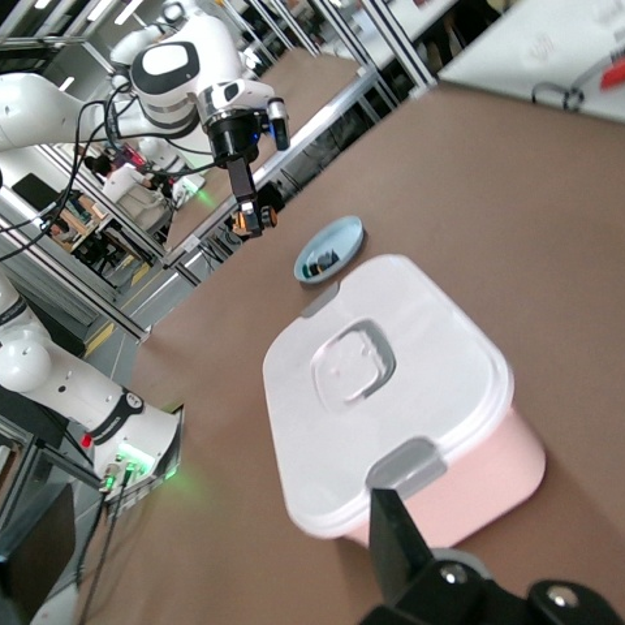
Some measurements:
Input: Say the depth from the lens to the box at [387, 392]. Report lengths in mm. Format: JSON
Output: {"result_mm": 472}
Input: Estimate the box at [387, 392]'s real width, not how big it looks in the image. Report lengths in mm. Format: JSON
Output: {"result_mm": 237}
